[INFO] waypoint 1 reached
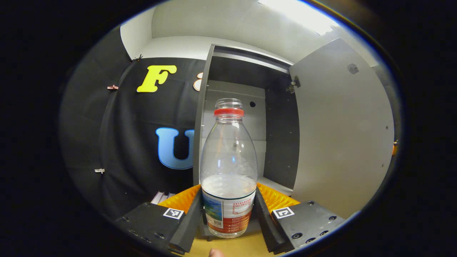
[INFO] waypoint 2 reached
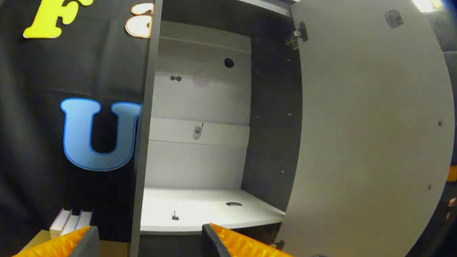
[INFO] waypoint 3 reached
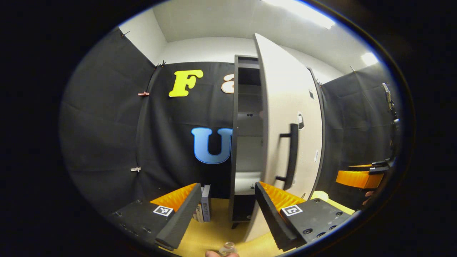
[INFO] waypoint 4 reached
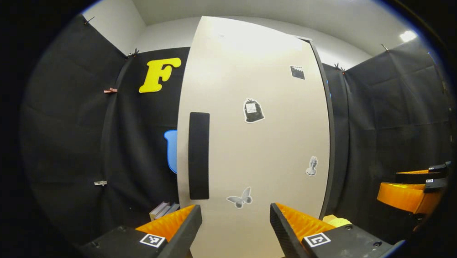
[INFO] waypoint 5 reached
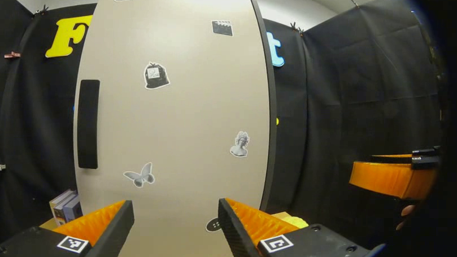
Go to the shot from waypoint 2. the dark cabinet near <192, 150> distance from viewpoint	70.8 centimetres
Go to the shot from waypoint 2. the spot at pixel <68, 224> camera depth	40.9 centimetres
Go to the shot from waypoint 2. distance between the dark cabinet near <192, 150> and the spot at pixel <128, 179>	30.7 centimetres
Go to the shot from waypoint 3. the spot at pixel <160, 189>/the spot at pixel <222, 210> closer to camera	The spot at pixel <222, 210>
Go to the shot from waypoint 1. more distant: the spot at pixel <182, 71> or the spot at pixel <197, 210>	The spot at pixel <182, 71>
